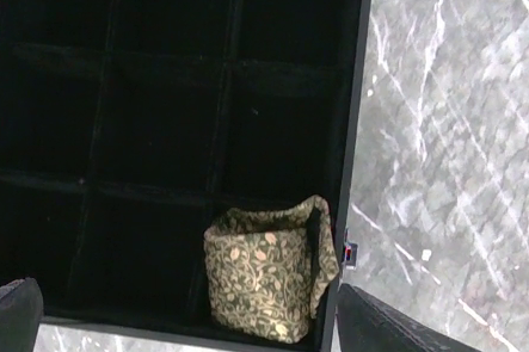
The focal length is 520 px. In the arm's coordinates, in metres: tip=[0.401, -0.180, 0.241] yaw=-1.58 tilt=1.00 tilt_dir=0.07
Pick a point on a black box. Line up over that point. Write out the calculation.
Black box: at (63, 312)
Where the gripper would land: (229, 291)
Gap right in the picture ≈ -0.102 m
Gap up in the picture ≈ -0.014 m
Picture right, in the arm's axes = (cos(yaw), sin(yaw)) = (cos(-1.58), sin(-1.58)) = (-0.009, -1.000)
Picture up, in the arm's axes = (-sin(yaw), cos(yaw)) = (1.000, -0.009)
Move = gap right × picture right + gap up × picture up = -0.102 × (-0.009, -1.000) + (-0.014) × (1.000, -0.009) = (-0.013, 0.102) m
New position = tip + move = (0.401, -0.180) + (-0.013, 0.102) = (0.388, -0.078) m
Length of the move = √((-0.013)² + 0.102²) = 0.103 m
Lined up already (within 0.02 m)? 0.103 ≥ 0.02, so no
